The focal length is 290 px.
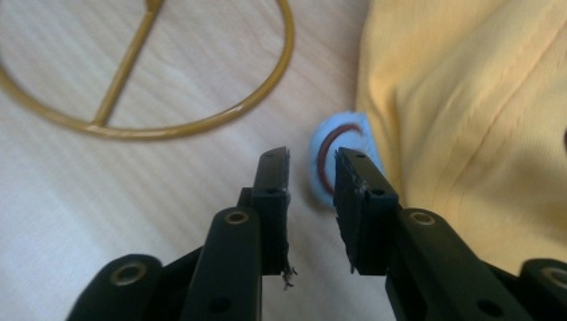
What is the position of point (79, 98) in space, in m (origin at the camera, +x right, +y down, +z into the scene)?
(-0.096, -0.030, 0.137)

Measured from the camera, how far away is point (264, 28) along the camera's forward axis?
176mm

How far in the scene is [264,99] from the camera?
6.15 inches

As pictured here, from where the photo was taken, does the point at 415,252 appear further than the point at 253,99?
No

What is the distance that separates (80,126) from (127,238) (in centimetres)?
5.6

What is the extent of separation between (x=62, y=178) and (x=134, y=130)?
3.5 centimetres

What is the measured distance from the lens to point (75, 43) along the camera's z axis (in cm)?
14.8

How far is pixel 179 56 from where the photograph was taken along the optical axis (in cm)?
15.7

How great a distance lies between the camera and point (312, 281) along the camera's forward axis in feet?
0.409

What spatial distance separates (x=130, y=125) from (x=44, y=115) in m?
0.035

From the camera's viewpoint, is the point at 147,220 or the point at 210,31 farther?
the point at 210,31

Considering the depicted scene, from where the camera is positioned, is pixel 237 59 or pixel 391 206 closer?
pixel 391 206

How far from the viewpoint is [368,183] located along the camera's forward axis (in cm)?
7.9

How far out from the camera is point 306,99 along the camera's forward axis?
16.2cm

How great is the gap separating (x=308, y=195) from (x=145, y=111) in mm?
89

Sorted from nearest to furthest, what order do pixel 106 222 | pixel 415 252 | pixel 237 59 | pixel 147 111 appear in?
pixel 415 252 → pixel 106 222 → pixel 147 111 → pixel 237 59

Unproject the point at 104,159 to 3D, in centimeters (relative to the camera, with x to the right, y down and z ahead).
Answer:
(-7.9, -0.1, 12.8)

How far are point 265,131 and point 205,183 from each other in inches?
1.58

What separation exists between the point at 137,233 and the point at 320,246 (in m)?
0.078

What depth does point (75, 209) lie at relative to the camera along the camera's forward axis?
118mm

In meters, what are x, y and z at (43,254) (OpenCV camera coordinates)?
(-0.091, 0.036, 0.110)

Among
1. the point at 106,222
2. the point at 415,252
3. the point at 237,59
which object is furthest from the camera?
the point at 237,59

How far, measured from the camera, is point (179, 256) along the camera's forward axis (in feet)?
0.389
